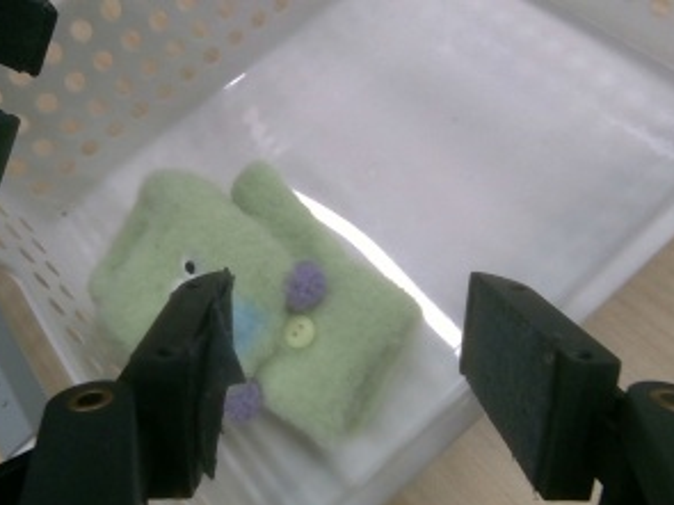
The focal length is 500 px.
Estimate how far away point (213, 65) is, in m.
0.254
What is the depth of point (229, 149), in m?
0.252
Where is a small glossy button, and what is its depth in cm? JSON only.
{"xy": [298, 332], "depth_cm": 17.0}
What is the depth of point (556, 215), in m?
0.208
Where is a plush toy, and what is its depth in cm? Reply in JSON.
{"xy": [325, 318], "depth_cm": 17.0}
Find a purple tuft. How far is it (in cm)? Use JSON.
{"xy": [305, 286], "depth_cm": 16.7}
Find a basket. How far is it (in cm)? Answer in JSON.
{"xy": [515, 133], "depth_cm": 22.6}
